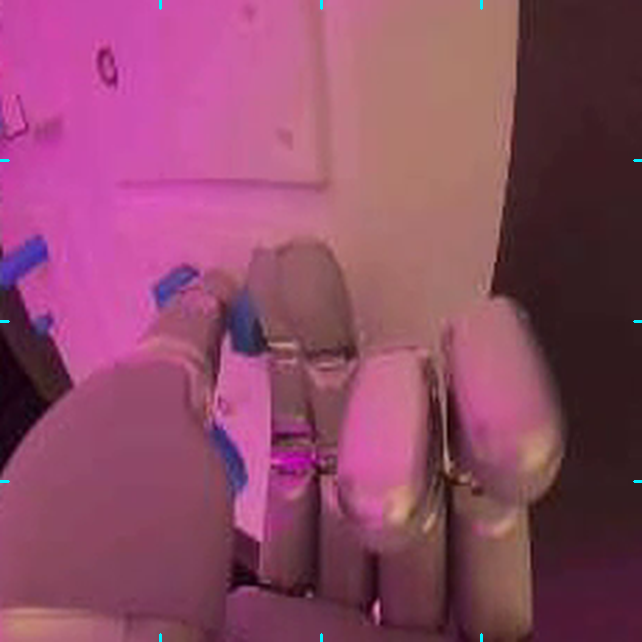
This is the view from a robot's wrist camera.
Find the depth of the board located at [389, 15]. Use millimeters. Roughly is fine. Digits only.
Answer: 84
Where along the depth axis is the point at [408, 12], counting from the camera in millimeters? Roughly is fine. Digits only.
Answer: 82
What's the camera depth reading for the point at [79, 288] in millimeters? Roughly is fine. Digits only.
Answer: 222
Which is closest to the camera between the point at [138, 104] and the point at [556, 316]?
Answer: point at [556, 316]
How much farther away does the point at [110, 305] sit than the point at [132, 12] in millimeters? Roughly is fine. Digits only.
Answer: 101
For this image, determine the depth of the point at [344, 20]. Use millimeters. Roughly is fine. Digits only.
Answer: 89
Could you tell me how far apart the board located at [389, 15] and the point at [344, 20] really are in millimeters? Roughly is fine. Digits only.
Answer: 12
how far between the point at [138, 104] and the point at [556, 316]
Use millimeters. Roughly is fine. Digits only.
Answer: 153
